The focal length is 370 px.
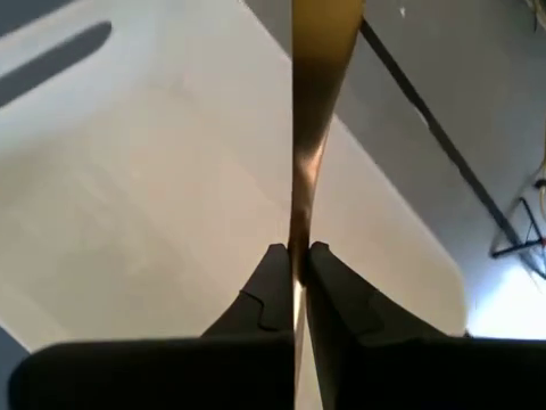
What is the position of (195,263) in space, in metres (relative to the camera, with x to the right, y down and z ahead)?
(-0.043, 0.032, 0.198)

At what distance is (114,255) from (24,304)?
4.4 cm

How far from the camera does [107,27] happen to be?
20.2 cm

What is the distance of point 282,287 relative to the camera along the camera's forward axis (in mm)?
77

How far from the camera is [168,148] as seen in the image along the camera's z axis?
20.4 cm

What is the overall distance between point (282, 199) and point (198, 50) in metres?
0.106

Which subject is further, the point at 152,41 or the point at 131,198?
the point at 152,41

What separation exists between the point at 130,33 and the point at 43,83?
5.7cm

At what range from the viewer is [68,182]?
177mm

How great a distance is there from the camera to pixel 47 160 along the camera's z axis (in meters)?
0.176

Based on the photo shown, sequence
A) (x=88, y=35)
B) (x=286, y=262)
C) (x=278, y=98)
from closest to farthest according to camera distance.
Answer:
1. (x=286, y=262)
2. (x=88, y=35)
3. (x=278, y=98)

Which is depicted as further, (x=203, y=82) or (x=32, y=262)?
(x=203, y=82)

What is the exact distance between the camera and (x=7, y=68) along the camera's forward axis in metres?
0.175

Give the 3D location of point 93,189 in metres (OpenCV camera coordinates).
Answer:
(-0.091, -0.008, 0.181)

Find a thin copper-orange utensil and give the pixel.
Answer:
(316, 80)

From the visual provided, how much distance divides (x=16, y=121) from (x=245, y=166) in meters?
0.121

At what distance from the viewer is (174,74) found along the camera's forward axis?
214mm

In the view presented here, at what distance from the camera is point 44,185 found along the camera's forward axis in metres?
0.173
